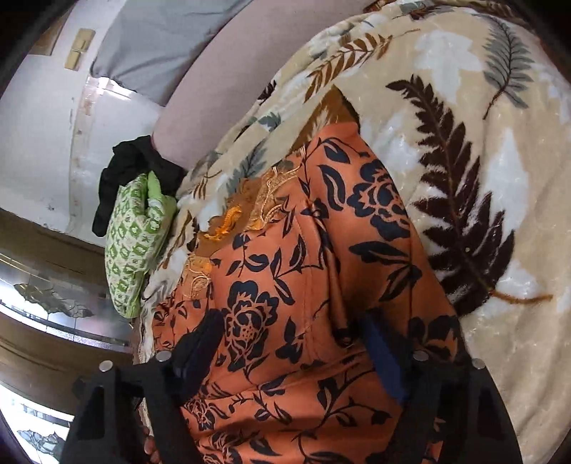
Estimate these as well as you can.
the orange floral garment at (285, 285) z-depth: 14.6 cm.
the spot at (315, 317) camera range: 12.0 cm.
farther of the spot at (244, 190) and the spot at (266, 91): The spot at (266, 91).
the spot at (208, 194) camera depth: 41.0 cm.
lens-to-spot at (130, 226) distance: 44.4 cm.
